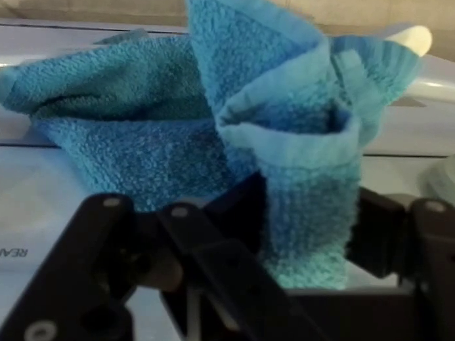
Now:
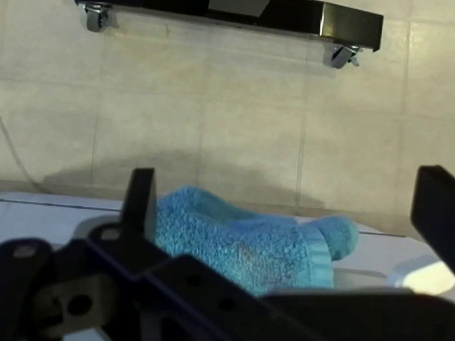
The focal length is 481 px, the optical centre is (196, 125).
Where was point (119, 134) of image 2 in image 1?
out of view
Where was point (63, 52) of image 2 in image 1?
out of view
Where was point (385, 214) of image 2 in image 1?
[375, 26]
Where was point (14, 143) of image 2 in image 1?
out of view
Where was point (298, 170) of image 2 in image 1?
out of view
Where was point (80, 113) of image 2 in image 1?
out of view
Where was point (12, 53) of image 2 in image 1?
out of view
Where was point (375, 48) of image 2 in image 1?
out of view
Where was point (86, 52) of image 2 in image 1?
out of view
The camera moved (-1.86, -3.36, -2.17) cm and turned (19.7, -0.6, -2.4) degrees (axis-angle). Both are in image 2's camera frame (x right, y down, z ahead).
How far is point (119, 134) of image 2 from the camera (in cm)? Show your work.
Same point in image 1: out of view, so can't triangulate
Depth by eye ≈ 108.7 cm
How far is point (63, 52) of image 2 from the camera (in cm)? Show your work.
Same point in image 1: out of view, so can't triangulate
Depth by eye ≈ 109.0 cm
